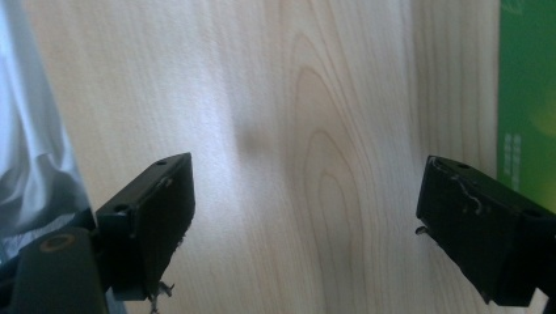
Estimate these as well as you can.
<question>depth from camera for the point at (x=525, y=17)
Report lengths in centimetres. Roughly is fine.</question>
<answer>Approximately 11 centimetres.</answer>
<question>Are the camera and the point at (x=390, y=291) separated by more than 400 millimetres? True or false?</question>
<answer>False.</answer>
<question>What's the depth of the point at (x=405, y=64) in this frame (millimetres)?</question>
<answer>Approximately 130 millimetres.</answer>
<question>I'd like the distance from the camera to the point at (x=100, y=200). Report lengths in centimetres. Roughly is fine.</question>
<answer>The point at (x=100, y=200) sits about 15 centimetres away.</answer>
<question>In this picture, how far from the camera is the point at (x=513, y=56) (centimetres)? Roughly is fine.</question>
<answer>I'd estimate 12 centimetres.</answer>
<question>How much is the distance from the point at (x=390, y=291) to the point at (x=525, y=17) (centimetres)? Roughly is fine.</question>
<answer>That's roughly 14 centimetres.</answer>
